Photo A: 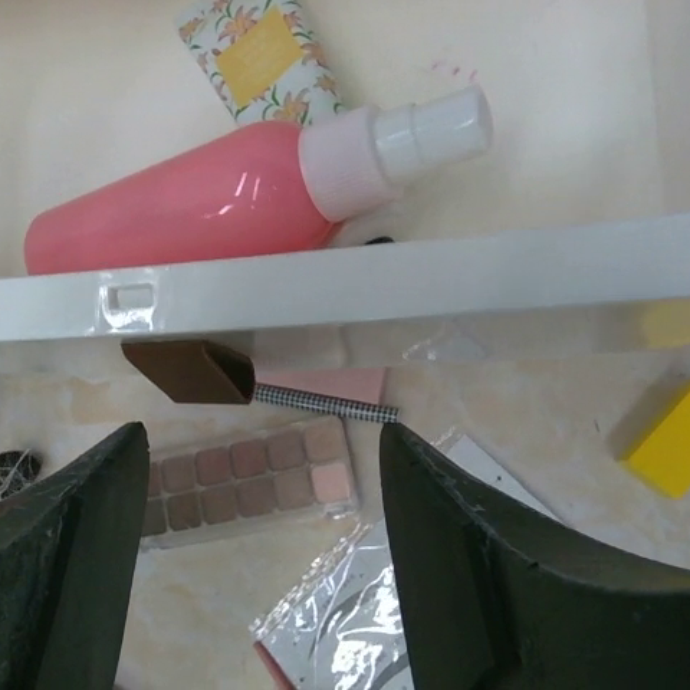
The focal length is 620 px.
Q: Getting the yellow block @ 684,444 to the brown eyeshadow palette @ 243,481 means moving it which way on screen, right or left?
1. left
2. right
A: 1
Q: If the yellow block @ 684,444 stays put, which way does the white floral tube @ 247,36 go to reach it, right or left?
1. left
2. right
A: 2
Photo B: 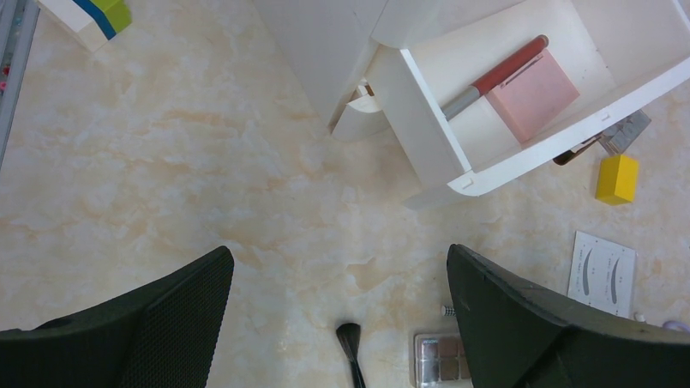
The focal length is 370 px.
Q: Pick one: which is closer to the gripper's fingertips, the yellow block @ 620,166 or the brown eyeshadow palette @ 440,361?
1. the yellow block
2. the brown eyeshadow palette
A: 2
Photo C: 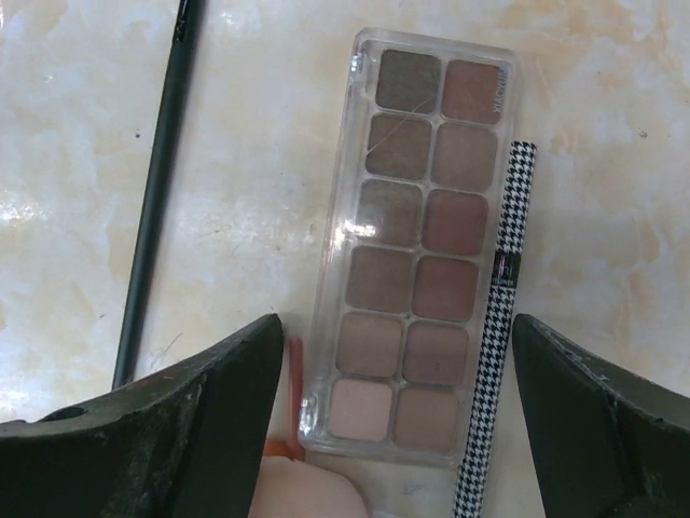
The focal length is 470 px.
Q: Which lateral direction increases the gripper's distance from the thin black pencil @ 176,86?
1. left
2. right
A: 2
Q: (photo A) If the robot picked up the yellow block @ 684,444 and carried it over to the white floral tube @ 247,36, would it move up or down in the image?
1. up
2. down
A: 1
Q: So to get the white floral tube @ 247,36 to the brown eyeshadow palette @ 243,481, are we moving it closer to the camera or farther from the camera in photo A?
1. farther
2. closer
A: 1
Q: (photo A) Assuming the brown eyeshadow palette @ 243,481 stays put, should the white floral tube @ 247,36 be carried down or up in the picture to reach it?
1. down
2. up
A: 1
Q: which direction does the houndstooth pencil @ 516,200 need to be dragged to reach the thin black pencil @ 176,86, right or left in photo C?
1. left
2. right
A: 1
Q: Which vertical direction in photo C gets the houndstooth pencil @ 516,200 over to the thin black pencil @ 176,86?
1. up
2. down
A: 1
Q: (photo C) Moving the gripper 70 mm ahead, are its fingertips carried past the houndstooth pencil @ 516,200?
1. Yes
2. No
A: 1
